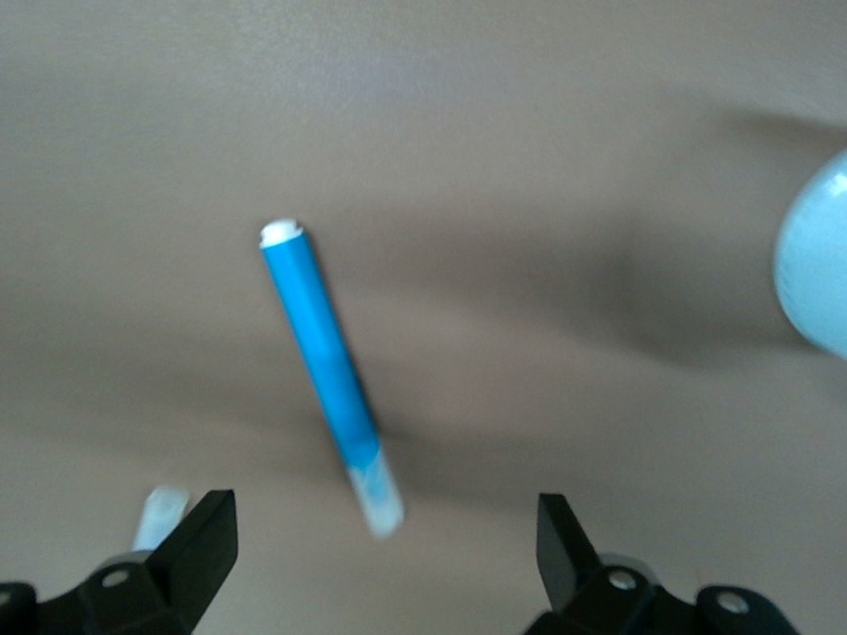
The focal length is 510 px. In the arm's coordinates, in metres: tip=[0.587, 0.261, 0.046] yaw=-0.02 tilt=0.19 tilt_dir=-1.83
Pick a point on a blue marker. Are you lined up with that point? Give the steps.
Blue marker: pixel (326, 364)
Where the gripper would land: (404, 431)
Offset right in the image ≈ -0.028 m
Offset up in the image ≈ 0.033 m
Image right, in the arm's axes = (cos(yaw), sin(yaw)) = (cos(-0.02), sin(-0.02)) = (1.000, -0.020)
Image up, in the arm's axes = (-sin(yaw), cos(yaw)) = (0.020, 1.000)
Move = offset right × image right + offset up × image up = -0.028 × (1.000, -0.020) + 0.033 × (0.020, 1.000) = (-0.027, 0.034) m
New position = tip + move = (0.587, 0.261) + (-0.027, 0.034) = (0.560, 0.295) m
Distance to move = √((-0.027)² + 0.034²) = 0.043 m
Lined up (within 0.02 m)? 0.043 ≥ 0.02, so no
